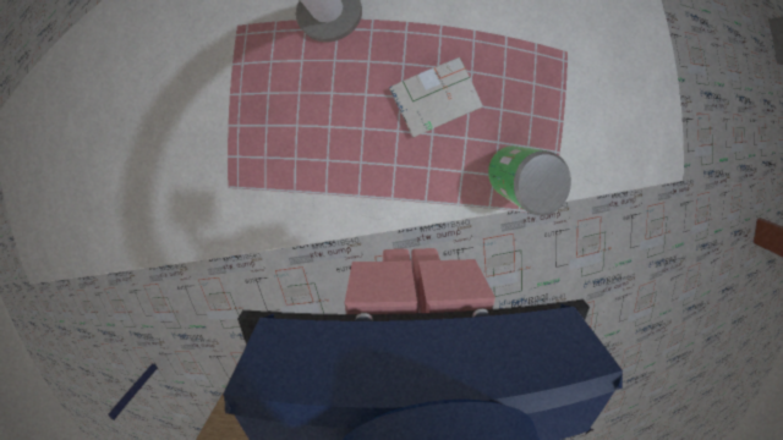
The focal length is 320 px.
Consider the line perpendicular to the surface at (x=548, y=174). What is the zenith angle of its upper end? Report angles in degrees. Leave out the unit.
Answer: 0
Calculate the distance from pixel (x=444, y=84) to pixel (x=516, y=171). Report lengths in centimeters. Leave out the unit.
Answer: 15.1
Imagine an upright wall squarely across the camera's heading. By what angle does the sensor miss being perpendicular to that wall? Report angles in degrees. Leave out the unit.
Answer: 16
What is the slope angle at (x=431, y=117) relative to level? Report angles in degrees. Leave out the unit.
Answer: 0
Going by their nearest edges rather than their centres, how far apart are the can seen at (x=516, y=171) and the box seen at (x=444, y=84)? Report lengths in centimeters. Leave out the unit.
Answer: 6.4
